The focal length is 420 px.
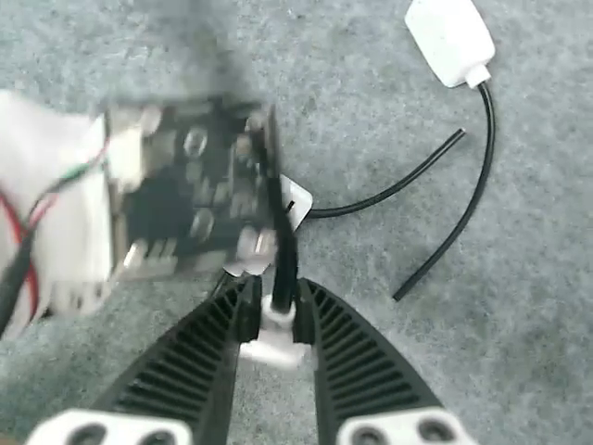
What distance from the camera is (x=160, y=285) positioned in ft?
0.713

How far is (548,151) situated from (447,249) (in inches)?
2.96

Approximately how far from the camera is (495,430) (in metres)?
0.204

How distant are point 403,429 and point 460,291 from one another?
151mm

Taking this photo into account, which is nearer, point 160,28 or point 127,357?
point 127,357

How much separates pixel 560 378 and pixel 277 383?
0.139 meters

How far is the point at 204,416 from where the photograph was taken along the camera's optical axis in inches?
3.11

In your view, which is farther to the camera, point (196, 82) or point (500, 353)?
point (196, 82)

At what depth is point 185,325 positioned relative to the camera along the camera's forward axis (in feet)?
0.333

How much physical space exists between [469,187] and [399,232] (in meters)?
0.043

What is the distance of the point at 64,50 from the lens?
0.768 ft

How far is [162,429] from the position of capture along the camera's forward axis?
0.073 metres

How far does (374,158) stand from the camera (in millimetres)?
222

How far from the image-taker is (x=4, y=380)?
211 millimetres

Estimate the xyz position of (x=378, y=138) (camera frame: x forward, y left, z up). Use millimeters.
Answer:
(223, -39, 45)

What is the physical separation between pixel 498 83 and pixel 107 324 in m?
0.240

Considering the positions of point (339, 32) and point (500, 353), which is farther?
point (339, 32)

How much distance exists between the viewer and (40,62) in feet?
0.765

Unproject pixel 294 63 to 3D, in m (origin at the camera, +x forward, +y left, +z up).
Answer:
(0.229, 0.007, 0.087)

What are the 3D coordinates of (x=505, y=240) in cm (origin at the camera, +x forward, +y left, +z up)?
(21.5, -10.2, -0.9)

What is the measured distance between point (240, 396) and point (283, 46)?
186mm
